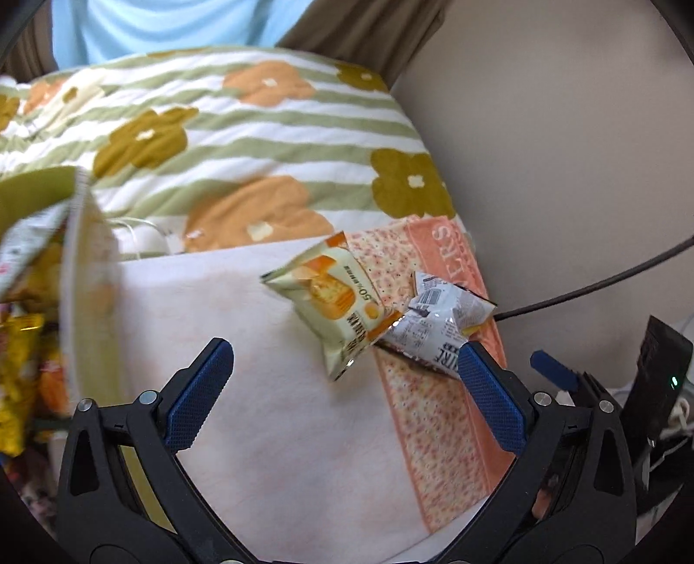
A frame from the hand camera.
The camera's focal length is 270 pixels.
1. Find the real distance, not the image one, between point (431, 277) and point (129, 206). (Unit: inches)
Taking depth into account, point (431, 277) and point (129, 206) are 21.8 in apart.
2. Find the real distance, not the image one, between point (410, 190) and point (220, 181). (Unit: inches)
Taking depth into account, point (410, 190) and point (220, 181) are 19.0 in apart.
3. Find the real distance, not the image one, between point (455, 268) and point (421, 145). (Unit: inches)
Taking depth into account, point (455, 268) and point (421, 145) are 24.8 in apart.
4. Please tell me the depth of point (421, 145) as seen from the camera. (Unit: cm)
Point (421, 145) has a depth from the camera of 82.3 cm.
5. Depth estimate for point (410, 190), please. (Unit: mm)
Point (410, 190) sits 700 mm from the camera.
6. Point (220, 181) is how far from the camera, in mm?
Point (220, 181) lies at roughly 491 mm from the camera.
